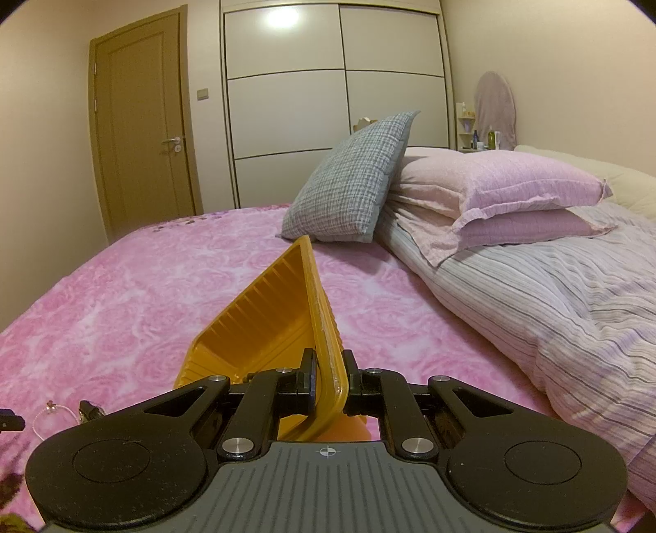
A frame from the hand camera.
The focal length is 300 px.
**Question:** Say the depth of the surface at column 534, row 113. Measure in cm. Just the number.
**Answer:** 127.1

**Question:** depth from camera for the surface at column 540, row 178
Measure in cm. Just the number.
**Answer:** 43.2

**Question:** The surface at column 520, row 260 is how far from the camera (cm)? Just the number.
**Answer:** 34.9

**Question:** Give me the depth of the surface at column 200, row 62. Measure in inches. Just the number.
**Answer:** 66.1

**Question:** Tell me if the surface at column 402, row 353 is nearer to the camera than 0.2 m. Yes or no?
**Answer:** No

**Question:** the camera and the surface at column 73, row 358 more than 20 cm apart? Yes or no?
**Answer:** Yes

